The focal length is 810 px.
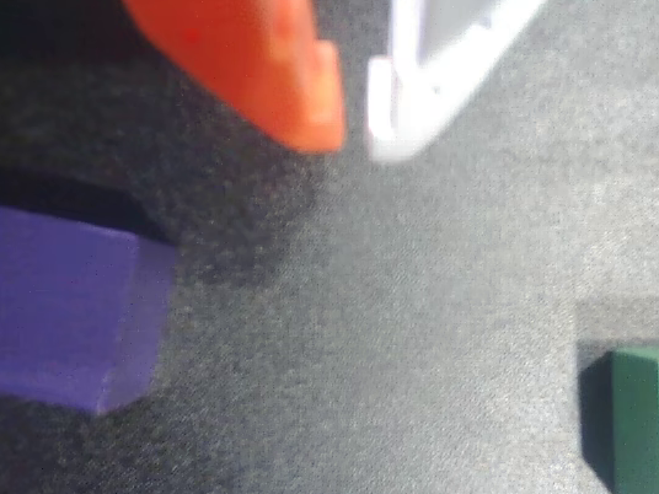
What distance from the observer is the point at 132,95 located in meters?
0.15

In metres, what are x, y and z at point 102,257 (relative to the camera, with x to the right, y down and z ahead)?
(-0.036, 0.002, 0.129)

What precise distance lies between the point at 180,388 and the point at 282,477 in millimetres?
25

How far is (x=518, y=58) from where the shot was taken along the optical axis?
0.512ft

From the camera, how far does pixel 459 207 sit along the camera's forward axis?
0.15m

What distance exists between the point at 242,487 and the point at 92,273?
51 millimetres

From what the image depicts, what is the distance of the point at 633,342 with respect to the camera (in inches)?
6.09

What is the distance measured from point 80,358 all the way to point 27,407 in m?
0.03

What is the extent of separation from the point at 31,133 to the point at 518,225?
0.10 metres

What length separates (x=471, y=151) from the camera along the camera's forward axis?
15.4 centimetres

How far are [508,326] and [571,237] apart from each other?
2.1cm

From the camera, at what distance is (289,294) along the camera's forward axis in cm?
15.3

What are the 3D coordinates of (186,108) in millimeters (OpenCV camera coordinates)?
(-28, -27, 156)

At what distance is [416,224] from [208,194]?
4.0 centimetres

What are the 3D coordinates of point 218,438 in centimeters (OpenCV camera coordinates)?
(-2.1, 3.6, 15.1)

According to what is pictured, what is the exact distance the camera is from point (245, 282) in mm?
153

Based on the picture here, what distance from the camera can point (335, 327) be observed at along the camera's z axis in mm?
152

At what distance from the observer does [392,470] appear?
0.15m
